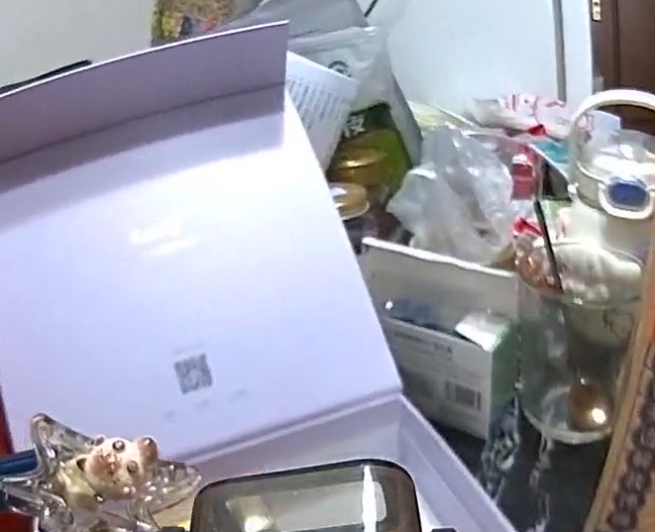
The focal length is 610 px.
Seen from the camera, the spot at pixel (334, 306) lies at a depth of 13.9 in.
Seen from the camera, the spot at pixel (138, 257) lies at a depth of 13.6 in.
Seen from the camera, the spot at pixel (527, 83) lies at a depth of 35.0 in.
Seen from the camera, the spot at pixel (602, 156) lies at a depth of 15.9 in.
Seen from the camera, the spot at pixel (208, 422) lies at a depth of 12.5 in.
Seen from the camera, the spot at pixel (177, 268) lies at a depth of 13.6 in.
